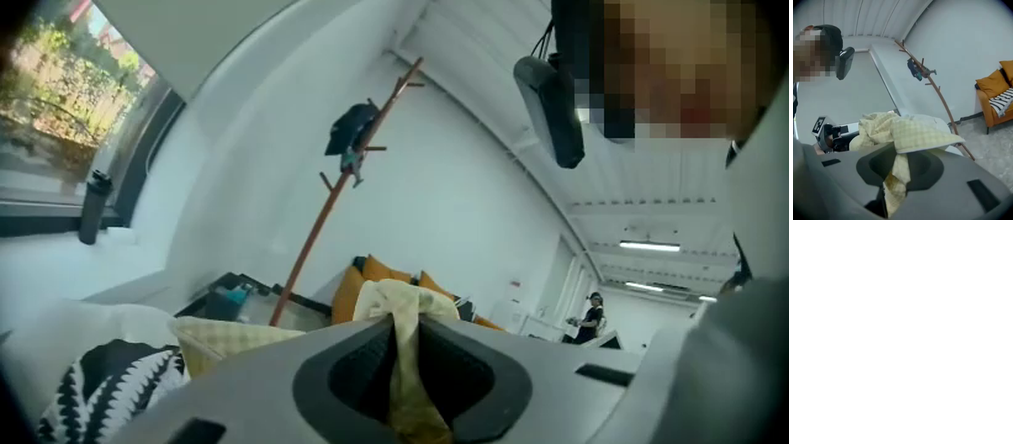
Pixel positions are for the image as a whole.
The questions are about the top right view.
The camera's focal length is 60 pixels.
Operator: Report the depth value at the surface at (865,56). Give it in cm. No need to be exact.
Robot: roughly 110 centimetres
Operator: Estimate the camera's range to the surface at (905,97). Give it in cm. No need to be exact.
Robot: roughly 96 centimetres
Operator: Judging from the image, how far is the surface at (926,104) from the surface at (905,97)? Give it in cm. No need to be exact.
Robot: roughly 46 centimetres
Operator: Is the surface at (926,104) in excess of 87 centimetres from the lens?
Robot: yep
